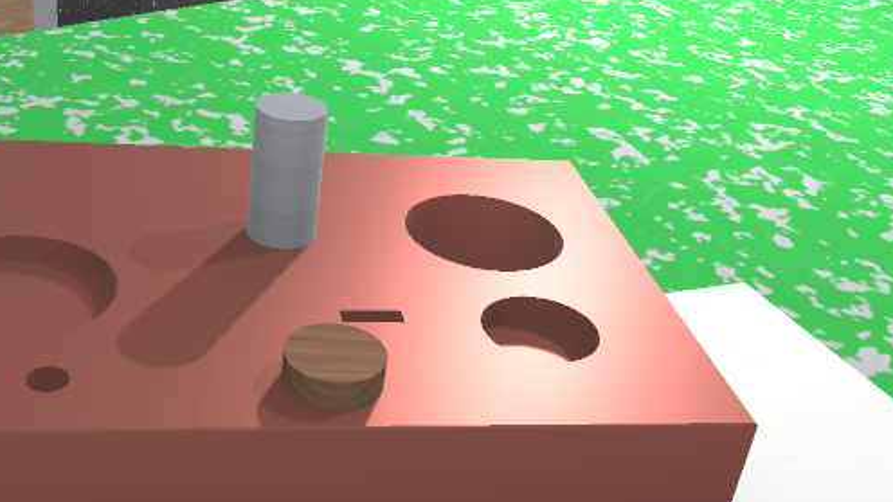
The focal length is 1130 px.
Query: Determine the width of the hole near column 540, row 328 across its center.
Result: Roughly 3.0 cm
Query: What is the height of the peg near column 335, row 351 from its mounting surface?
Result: Roughly 0.8 cm
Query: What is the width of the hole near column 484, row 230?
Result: Roughly 4.5 cm
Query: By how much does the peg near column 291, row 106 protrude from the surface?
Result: Roughly 3.7 cm
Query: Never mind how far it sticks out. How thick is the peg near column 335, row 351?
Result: Roughly 2.3 cm
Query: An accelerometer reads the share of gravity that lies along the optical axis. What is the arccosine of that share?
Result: Roughly 62°
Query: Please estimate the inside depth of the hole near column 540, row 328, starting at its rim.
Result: Roughly 0.8 cm
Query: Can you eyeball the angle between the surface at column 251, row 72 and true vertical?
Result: Roughly 90°
